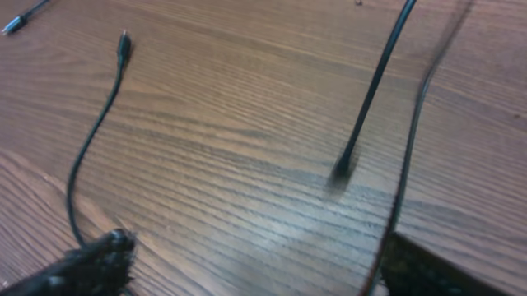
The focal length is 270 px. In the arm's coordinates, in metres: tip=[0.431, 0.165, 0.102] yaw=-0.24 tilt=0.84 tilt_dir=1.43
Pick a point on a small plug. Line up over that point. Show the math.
Small plug: at (19, 21)
Spot straight below the gripper: (278, 252)
Error right in the image ~ -0.330 m
Error up in the image ~ 0.274 m
Image right, in the arm's axes = (cos(yaw), sin(yaw)) = (cos(-0.24), sin(-0.24)) = (0.971, -0.238)
Image up, in the arm's axes = (-sin(yaw), cos(yaw)) = (0.238, 0.971)
Move = error right * image right + error up * image up = -0.330 * (0.971, -0.238) + 0.274 * (0.238, 0.971) = (-0.255, 0.345) m
Goal = tip + move = (0.431, 0.165) + (-0.255, 0.345) = (0.176, 0.510) m
Distance to move = sqrt((-0.255)**2 + 0.345**2) = 0.429 m
Lined up to begin with (within 0.02 m)? 0.429 >= 0.02, so no
